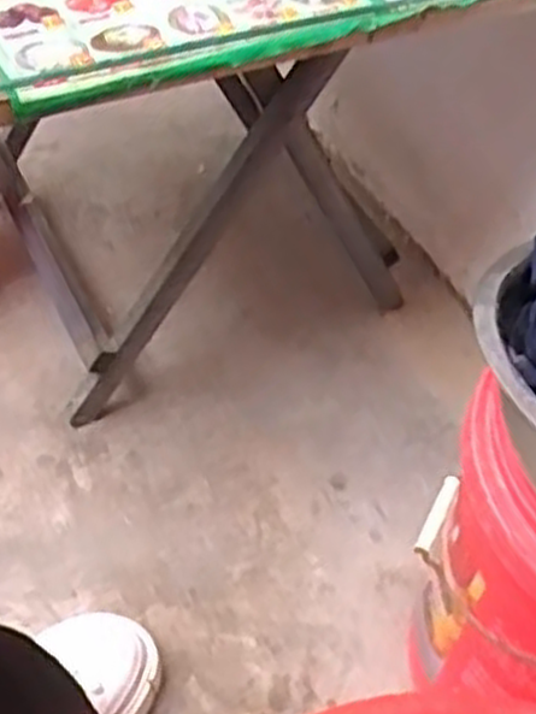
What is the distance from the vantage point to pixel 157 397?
106.3 centimetres

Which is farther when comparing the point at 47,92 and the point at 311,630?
the point at 311,630

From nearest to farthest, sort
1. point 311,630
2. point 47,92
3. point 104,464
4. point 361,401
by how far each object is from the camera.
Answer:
point 47,92
point 311,630
point 104,464
point 361,401

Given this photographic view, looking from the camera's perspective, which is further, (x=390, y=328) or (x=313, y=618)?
(x=390, y=328)

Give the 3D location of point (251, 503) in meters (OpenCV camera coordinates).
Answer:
(-0.018, 0.152, 0.991)

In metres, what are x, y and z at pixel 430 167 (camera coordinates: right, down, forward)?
(0.207, -0.242, 1.218)

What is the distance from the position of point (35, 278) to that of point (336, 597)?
19.90 inches

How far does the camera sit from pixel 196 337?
1151mm

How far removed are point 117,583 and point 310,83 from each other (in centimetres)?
49.8

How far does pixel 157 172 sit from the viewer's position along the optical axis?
53.97 inches

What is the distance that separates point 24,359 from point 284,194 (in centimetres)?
42.5

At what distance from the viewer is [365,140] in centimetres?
130.1

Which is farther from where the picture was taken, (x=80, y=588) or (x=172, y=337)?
(x=172, y=337)

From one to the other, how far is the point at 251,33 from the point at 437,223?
25.05 inches

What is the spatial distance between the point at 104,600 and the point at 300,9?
1.839 ft

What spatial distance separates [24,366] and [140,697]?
412 millimetres

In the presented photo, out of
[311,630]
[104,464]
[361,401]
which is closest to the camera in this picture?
[311,630]

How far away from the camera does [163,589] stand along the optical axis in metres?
0.921

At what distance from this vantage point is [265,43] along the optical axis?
648mm

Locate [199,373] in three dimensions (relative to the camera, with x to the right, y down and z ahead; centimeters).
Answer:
(-7.8, 1.9, 108.4)

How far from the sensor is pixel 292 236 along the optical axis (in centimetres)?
124.1

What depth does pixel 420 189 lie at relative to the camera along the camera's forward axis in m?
1.242

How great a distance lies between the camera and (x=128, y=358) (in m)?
0.993
